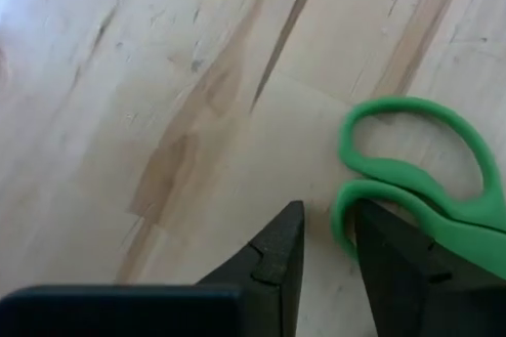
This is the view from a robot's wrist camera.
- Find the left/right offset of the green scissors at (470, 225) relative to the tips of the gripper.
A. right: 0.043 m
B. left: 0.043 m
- A
